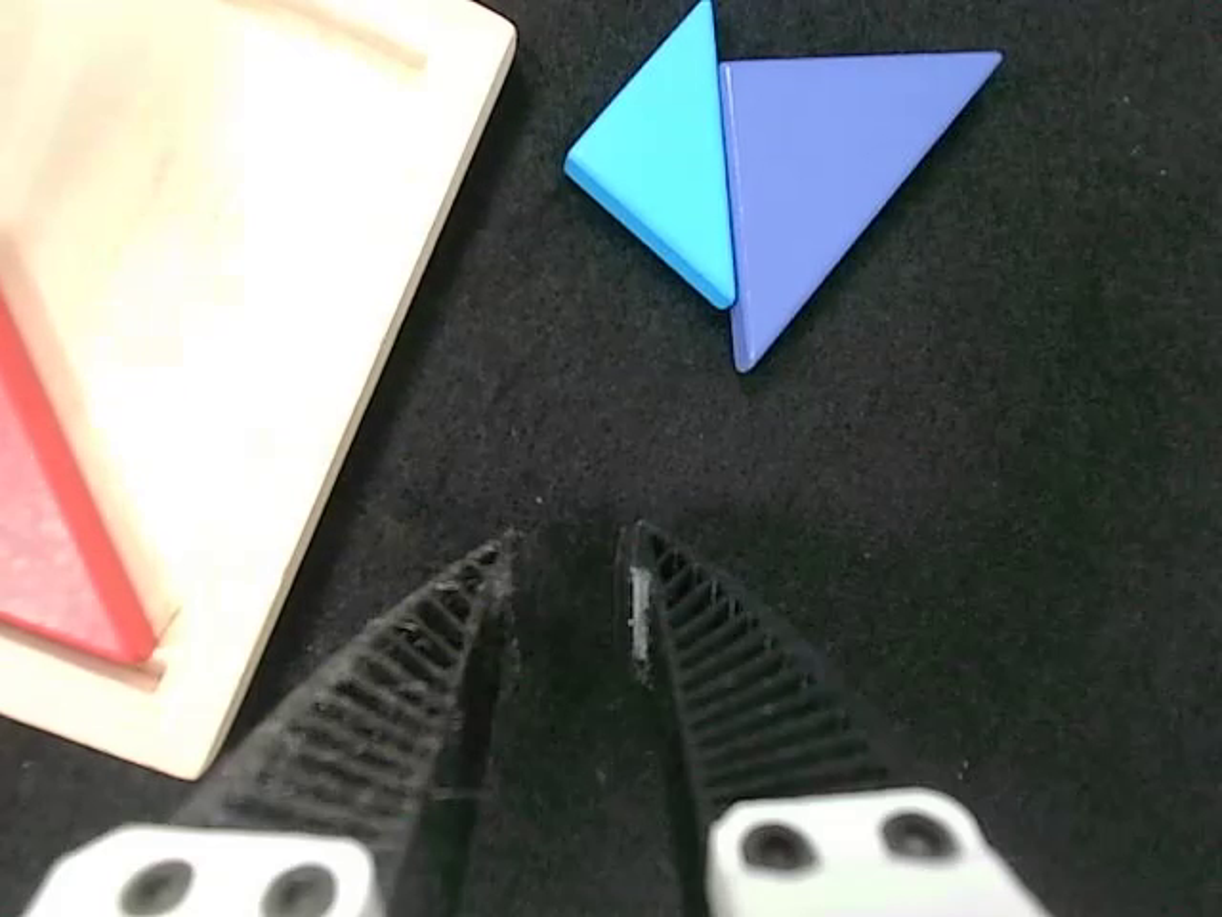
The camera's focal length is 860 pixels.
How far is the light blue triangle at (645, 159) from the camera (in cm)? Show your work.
Physical size ≈ 2.6 cm
Opposite edges: (563, 166), (723, 153)
Size in pixels = √((723 − 563)² + (166 − 153)²) = 161 px
Distance = focal length × physical size ÷ size in pixels = 860 × 2.6 ÷ 161 = 13.9 cm
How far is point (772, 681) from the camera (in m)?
0.10
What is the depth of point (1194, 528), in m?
0.16
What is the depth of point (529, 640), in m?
0.14
